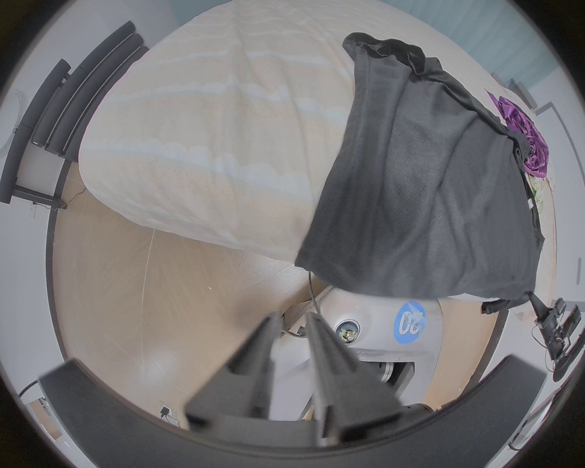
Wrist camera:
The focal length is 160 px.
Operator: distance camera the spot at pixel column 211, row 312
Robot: Roughly 50.7 cm.
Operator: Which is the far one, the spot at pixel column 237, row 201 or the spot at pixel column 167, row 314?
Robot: It's the spot at pixel column 167, row 314.
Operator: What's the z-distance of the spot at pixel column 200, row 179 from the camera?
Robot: Its depth is about 10.8 cm.
